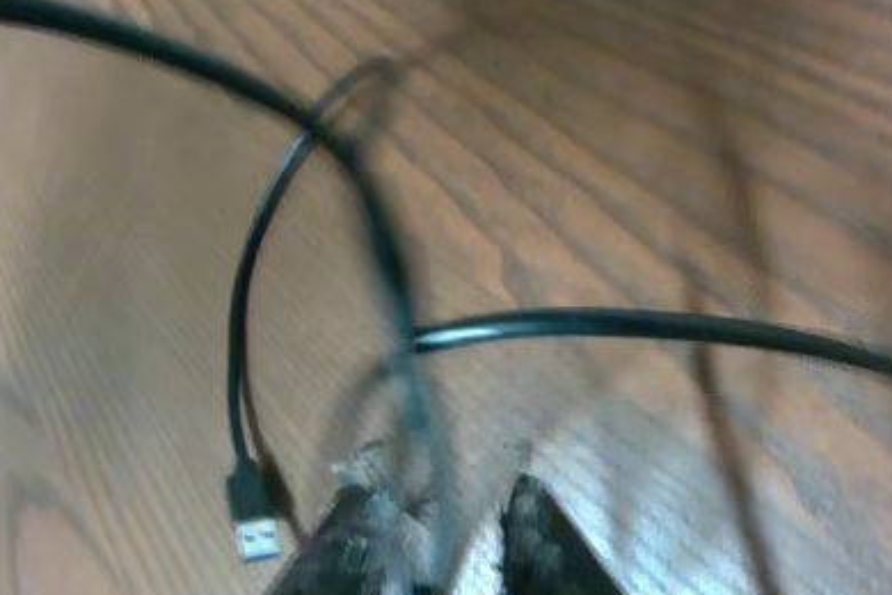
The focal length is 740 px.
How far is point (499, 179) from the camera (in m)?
0.22
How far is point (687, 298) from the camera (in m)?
0.18
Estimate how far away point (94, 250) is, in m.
0.36
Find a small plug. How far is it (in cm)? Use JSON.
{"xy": [250, 504], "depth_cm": 25.1}
